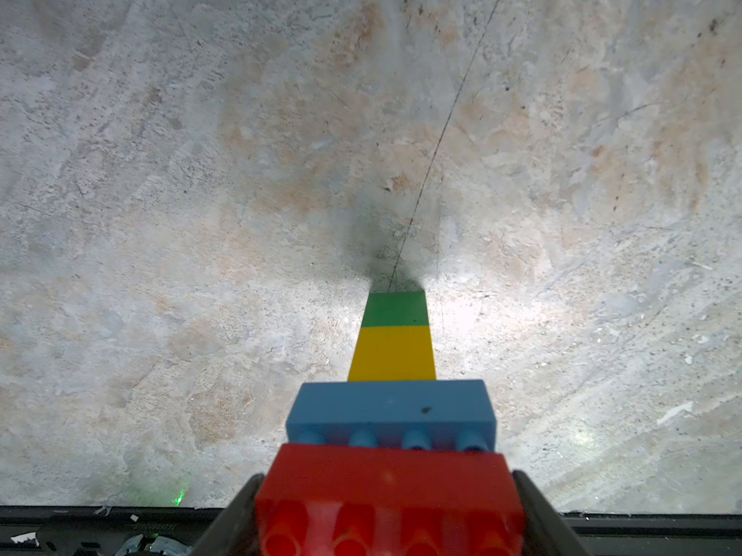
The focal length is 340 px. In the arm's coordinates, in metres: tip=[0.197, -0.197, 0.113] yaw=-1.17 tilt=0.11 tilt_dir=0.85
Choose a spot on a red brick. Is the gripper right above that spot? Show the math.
Red brick: at (384, 539)
Spot straight below the gripper: (388, 485)
Gap right in the image ≈ 0.000 m
Gap up in the image ≈ 0.004 m
Image right, in the arm's axes = (cos(yaw), sin(yaw)) = (cos(-1.17), sin(-1.17)) = (0.390, -0.921)
Image up, in the arm's axes = (-sin(yaw), cos(yaw)) = (0.921, 0.390)
Move = gap right · image right + gap up · image up = 0.000 · (0.390, -0.921) + 0.004 · (0.921, 0.390) = (0.004, 0.002) m
New position = tip + move = (0.197, -0.197) + (0.004, 0.002) = (0.201, -0.195) m
Length of the move = √(0.004² + 0.002²) = 0.004 m
Lined up (within 0.02 m)? 0.004 < 0.02, so yes
